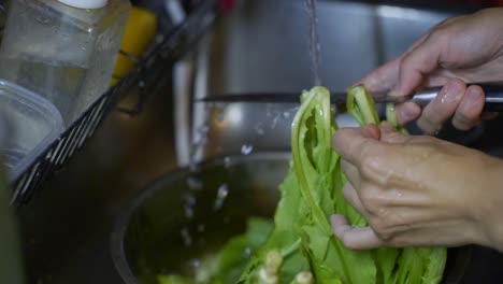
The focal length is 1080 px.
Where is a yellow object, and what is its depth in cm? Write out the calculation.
Location: (134, 40)
Opposite edges: (114, 84), (147, 11)
Apparent span = √((147 − 114)² + (84 − 11)²) = 80 px
Physical span ≈ 9.0 cm
Depth = focal length × physical span / apparent span = 1080 × 9.0 / 80 = 121.5 cm
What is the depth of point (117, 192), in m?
1.27
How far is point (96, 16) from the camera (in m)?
0.96
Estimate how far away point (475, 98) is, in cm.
102.5
